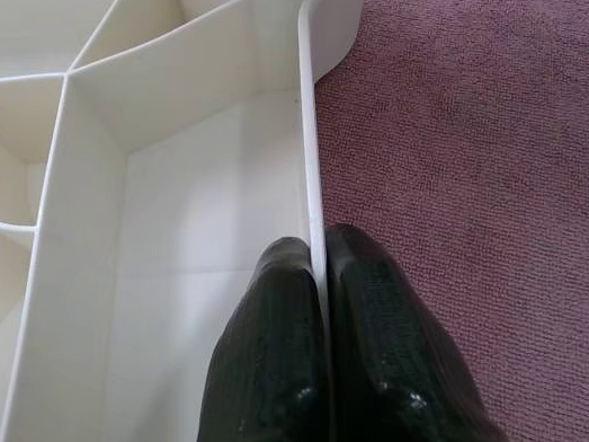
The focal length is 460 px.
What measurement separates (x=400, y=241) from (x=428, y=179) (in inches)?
0.91

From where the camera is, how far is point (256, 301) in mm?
68

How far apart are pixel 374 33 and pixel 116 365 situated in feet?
0.470

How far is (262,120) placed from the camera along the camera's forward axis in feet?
0.509

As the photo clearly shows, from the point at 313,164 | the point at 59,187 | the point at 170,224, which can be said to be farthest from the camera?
the point at 170,224

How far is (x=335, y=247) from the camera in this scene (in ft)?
0.257

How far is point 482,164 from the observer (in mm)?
144

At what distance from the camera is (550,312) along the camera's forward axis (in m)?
0.124

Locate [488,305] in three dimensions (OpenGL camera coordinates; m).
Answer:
(0.052, -0.023, -0.126)

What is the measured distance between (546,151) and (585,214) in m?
0.023

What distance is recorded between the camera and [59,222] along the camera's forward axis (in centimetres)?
11.6

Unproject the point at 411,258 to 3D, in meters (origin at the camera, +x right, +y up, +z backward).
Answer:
(0.034, -0.011, -0.133)

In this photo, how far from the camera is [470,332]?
123 mm

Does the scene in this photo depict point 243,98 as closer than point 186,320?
No

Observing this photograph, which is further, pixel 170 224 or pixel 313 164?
pixel 170 224

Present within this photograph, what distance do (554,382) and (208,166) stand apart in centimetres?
11.4

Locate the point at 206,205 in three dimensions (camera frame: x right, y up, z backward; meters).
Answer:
(-0.028, 0.005, -0.146)

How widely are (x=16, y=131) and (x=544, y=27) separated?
7.35 inches

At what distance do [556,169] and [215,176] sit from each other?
10.6 centimetres

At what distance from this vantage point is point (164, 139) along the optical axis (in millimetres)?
159

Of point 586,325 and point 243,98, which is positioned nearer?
point 586,325

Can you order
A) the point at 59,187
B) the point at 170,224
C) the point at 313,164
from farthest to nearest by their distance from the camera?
the point at 170,224, the point at 59,187, the point at 313,164

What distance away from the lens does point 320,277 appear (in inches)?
3.03
